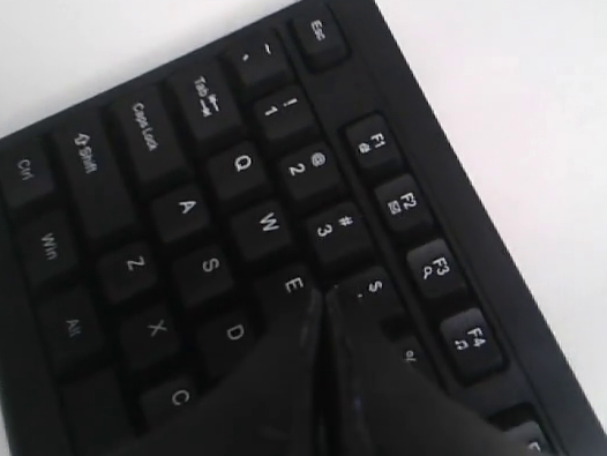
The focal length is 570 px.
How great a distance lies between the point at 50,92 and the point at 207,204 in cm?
7.8

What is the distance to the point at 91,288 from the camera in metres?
0.16

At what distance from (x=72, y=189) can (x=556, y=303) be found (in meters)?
0.14

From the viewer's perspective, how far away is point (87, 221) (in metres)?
0.17

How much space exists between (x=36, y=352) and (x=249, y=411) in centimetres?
11.7

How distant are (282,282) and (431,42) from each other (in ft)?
0.31

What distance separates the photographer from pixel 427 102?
163 mm

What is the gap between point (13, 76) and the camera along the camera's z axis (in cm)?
19.9

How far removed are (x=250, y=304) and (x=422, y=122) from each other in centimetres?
7.0

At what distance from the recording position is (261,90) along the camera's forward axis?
0.17 meters

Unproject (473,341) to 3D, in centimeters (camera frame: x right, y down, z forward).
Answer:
(4.3, 2.9, 14.5)

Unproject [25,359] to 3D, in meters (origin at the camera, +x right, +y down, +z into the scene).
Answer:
(-0.078, 0.037, 0.165)

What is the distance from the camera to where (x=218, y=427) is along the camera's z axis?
0.216ft

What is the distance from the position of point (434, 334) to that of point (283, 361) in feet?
0.24

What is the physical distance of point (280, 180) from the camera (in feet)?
0.53

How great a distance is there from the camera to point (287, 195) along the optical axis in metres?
0.16

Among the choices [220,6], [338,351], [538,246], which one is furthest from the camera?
[220,6]

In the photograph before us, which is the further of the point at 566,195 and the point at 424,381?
the point at 566,195

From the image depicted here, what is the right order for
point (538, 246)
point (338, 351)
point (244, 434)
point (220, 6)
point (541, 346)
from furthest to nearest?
point (220, 6) → point (538, 246) → point (541, 346) → point (338, 351) → point (244, 434)

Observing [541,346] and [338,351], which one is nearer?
[338,351]

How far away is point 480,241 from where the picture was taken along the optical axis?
15.3 centimetres

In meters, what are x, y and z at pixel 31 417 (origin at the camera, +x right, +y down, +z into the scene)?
(-0.074, 0.052, 0.161)

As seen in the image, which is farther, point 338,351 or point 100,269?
point 100,269
